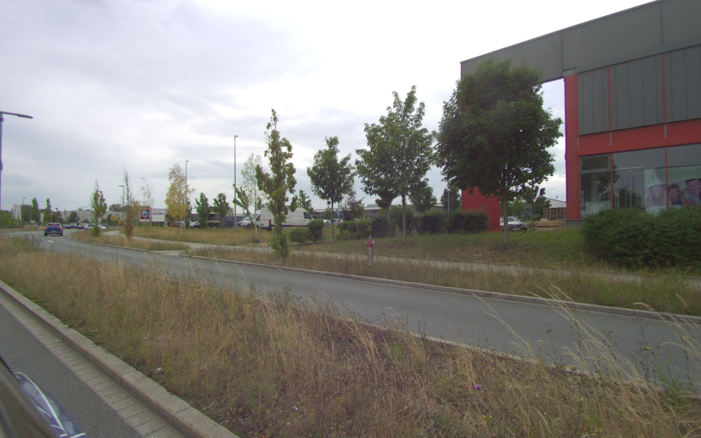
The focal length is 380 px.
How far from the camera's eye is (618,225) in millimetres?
12724

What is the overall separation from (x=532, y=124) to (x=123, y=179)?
26.6 meters

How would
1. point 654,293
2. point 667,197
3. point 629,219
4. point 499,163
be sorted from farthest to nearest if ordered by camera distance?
point 667,197
point 499,163
point 629,219
point 654,293

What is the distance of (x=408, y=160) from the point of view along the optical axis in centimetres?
1908

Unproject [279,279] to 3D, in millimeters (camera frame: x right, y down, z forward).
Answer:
(-2093, 1732, 11138)

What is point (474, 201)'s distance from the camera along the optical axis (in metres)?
24.7

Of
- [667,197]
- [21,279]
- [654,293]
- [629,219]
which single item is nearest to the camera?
[654,293]

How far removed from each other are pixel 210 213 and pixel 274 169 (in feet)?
125

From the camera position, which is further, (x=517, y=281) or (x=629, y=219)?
(x=629, y=219)

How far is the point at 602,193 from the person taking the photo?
1014 inches

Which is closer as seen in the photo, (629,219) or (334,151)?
(629,219)

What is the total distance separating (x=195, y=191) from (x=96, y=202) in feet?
28.6

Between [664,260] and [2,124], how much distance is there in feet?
97.6

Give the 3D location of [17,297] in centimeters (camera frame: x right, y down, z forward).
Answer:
(-608, 140, 685)

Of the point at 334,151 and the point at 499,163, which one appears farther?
the point at 334,151

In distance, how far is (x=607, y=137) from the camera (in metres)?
20.0

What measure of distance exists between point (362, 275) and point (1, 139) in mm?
20960

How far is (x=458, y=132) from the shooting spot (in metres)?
16.0

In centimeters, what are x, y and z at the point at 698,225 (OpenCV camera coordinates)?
(1061, 18, 1165)

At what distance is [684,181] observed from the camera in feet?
60.4

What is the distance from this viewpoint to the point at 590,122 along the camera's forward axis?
20452 millimetres

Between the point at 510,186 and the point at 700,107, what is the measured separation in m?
9.88

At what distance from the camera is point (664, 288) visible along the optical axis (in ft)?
26.5
